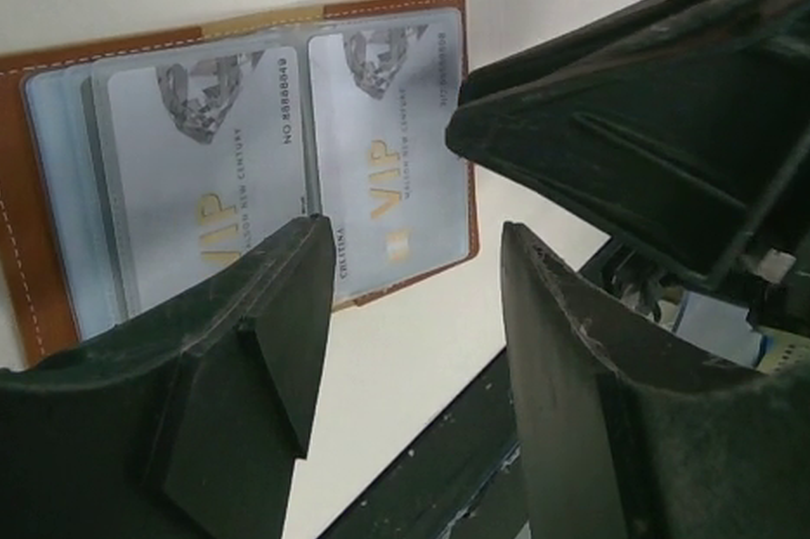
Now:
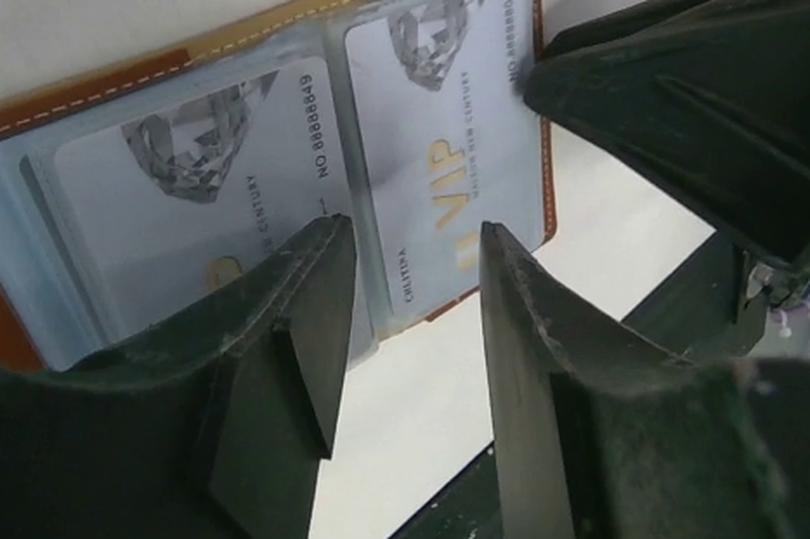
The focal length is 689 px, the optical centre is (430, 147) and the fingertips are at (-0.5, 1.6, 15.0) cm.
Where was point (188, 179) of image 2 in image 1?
[194, 121]
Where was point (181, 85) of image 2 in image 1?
[196, 50]
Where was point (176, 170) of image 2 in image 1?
[186, 111]
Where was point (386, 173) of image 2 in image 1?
[333, 158]
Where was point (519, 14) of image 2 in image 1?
[450, 52]
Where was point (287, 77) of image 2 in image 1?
[269, 57]
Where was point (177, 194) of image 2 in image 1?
[185, 132]
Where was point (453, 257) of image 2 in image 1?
[384, 247]
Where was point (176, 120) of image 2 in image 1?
[192, 71]
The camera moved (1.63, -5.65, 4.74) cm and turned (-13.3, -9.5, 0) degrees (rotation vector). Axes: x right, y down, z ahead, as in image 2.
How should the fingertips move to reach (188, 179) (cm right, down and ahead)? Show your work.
Same point in image 1: (194, 121)
Lens distortion: small
Corrected for the turn = (194, 121) rotated by (13.3, 9.5, 0) degrees = (310, -39)
Parallax in y = -39 - 179 = -218 px
Pixels from centre = -39 - 147 = -186 px
Depth = (focal length * move down - pixels from centre * move ahead) / parallax = (689 * (-5.65) - (-186) * 4.74) / (-218) = (-3892.85 - (-881.64)) / (-218) = -3011.21 / (-218) = 13.8 cm
Right of the camera = (x - centre x) * depth / focal length = (188 - 430) * 13.8 / 689 = -4.8 cm
Down from the camera = (y - centre y) * depth / focal length = (179 - 147) * 13.8 / 689 = 0.6 cm
Offset = (right, down, depth) - fingertips = (-4.8, 0.6, 13.8) - (-0.5, 1.6, 15.0) = (-4.3, -1.0, -1.2) cm
Would the fingertips close on that exact spot? maybe
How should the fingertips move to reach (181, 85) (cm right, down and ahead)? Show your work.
Same point in image 1: (196, 50)
Lens distortion: small
Corrected for the turn = (196, 50) rotated by (13.3, 9.5, 0) degrees = (308, -114)
Parallax in y = -114 - 85 = -199 px
Pixels from centre = -114 - 147 = -261 px
Depth = (focal length * move down - pixels from centre * move ahead) / parallax = (689 * (-5.65) - (-261) * 4.74) / (-199) = (-3892.85 - (-1237.14)) / (-199) = -2655.71 / (-199) = 13.3 cm
Right of the camera = (x - centre x) * depth / focal length = (181 - 430) * 13.3 / 689 = -4.8 cm
Down from the camera = (y - centre y) * depth / focal length = (85 - 147) * 13.3 / 689 = -1.2 cm
Offset = (right, down, depth) - fingertips = (-4.8, -1.2, 13.3) - (-0.5, 1.6, 15.0) = (-4.3, -2.8, -1.7) cm
Would the fingertips close on that exact spot? no
